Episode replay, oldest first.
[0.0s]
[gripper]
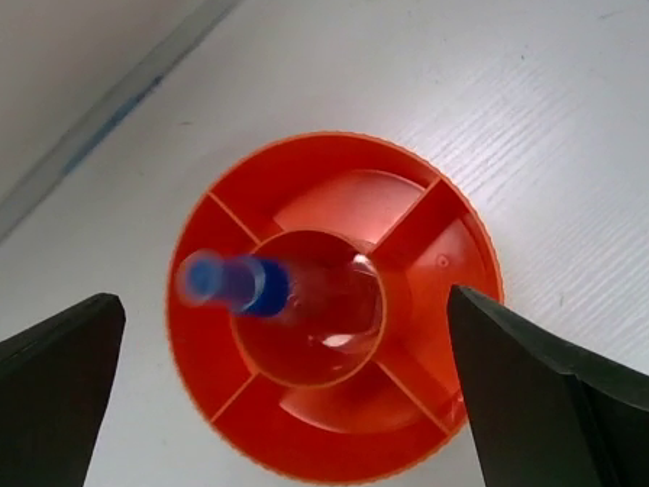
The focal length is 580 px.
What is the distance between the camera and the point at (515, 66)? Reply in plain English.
Close to 326 millimeters.
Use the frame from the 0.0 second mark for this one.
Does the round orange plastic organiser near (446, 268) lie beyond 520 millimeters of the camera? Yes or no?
No.
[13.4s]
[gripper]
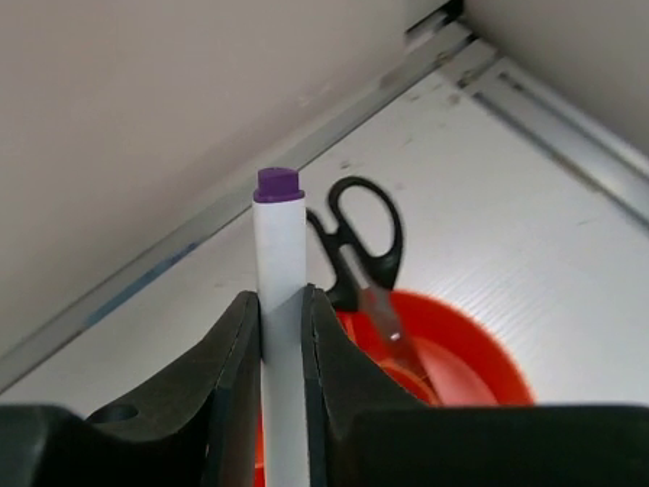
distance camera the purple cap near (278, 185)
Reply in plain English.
Looks like 139 millimeters.
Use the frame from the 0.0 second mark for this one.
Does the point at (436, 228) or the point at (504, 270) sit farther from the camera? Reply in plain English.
The point at (504, 270), it's more distant.
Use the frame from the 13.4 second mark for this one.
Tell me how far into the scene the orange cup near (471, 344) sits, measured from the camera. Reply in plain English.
Looks like 288 millimeters.
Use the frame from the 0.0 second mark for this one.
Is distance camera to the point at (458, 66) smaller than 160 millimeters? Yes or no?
No.
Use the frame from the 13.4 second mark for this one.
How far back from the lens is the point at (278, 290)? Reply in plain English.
The depth is 147 millimeters.
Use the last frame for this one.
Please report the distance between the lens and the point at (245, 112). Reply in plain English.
About 406 millimeters.
